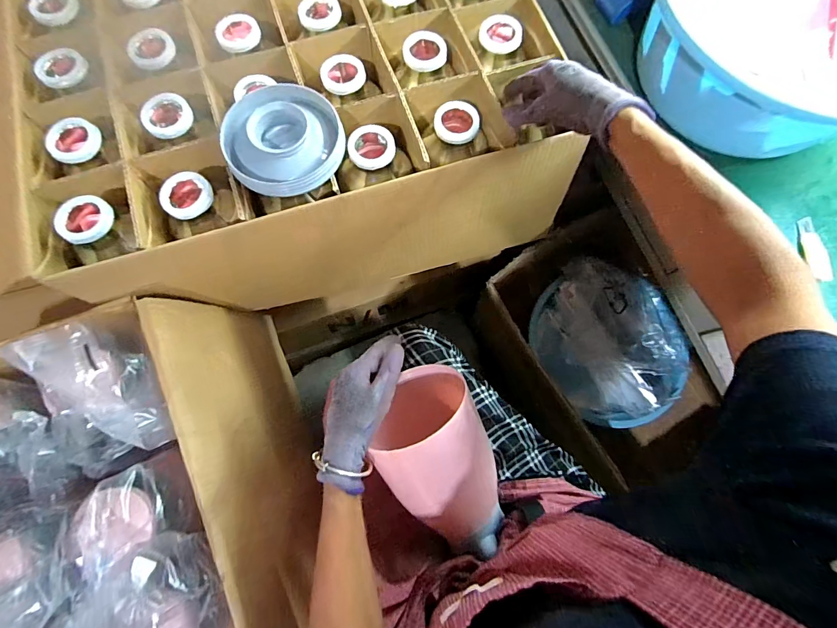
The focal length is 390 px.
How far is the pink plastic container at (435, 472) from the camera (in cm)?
48.8
